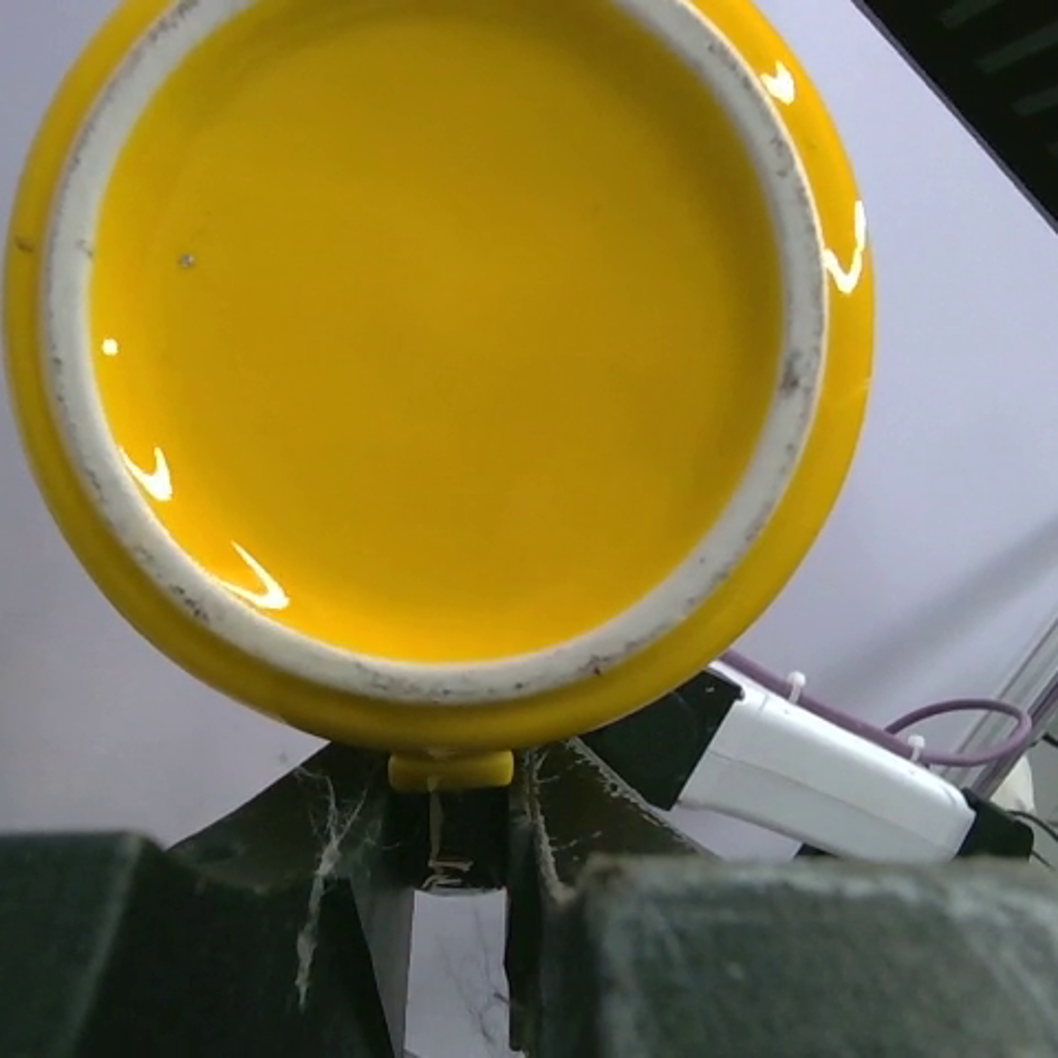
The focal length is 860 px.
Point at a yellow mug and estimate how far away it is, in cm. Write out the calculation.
Pixel: (437, 331)
Endpoints: (14, 392), (862, 392)
Apparent size = 862 − 14 = 848 px
Real size ≈ 7.7 cm
Distance from the camera = focal length × real size ÷ apparent size = 860 × 7.7 ÷ 848 = 7.8 cm
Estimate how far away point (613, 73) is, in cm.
7.6
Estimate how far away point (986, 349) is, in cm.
73.4
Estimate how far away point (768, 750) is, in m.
0.354
